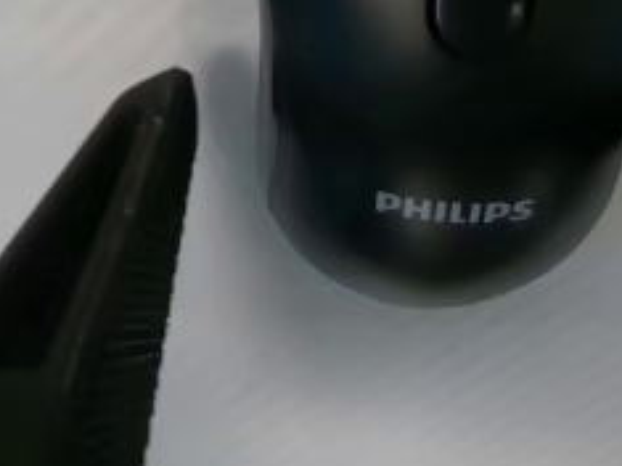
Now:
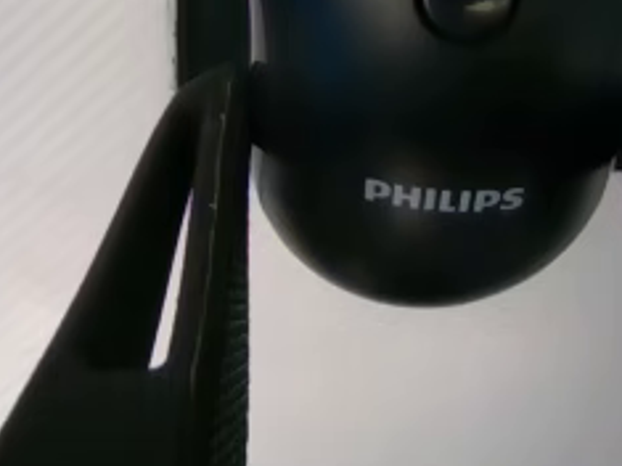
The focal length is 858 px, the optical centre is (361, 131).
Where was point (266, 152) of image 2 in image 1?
on the gripper
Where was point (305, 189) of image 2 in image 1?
on the gripper
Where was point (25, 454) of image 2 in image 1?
on the gripper
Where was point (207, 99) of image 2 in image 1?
on the gripper
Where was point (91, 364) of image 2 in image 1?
on the gripper
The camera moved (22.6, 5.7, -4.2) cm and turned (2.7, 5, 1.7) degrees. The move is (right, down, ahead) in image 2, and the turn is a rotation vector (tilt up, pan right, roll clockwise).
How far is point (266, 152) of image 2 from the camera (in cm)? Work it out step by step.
Same point in image 1: it moves with the camera, so can't triangulate
Depth by eye ≈ 11.9 cm
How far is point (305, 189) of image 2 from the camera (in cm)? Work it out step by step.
Same point in image 1: it moves with the camera, so can't triangulate
Depth by eye ≈ 11.5 cm
